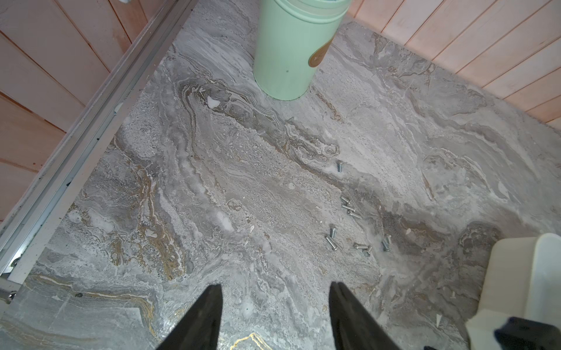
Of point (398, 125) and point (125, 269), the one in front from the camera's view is point (125, 269).
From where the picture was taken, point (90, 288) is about 236 mm away.
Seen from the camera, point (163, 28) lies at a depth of 339 mm.
